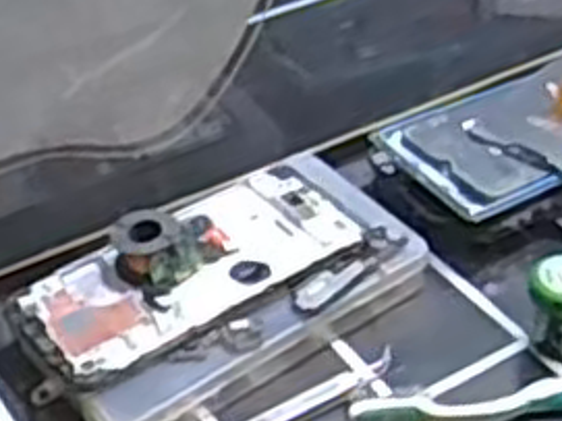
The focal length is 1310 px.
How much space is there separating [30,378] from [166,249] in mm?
83

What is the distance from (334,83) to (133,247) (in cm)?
17.8

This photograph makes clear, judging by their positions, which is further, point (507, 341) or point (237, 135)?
point (237, 135)

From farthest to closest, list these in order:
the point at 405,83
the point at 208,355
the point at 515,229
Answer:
1. the point at 405,83
2. the point at 515,229
3. the point at 208,355

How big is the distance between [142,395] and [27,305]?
0.070 meters

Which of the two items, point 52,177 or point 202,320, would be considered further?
point 52,177

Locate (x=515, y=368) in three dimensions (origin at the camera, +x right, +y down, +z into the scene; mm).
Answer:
(104, 70, 584)

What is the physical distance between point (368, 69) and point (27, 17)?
219 millimetres

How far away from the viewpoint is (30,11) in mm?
554

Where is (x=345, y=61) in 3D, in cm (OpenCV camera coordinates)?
(3.5, -8.1, 70.6)

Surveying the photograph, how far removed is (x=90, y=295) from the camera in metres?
0.579

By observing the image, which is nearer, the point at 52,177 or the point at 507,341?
the point at 507,341

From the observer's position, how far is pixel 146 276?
57.5 centimetres

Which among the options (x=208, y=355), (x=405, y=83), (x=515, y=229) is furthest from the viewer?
(x=405, y=83)

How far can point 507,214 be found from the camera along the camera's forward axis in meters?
0.629

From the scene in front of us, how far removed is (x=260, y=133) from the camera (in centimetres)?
67.9

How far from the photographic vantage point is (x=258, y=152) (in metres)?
0.679

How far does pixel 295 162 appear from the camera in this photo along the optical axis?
64.6 cm

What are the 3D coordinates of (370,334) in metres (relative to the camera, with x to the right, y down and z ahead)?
(0.041, 0.056, 0.599)

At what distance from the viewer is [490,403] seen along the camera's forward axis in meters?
0.554

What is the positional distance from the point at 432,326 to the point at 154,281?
13.0 centimetres

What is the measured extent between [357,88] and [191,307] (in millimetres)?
197

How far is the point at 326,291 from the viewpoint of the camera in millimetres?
578
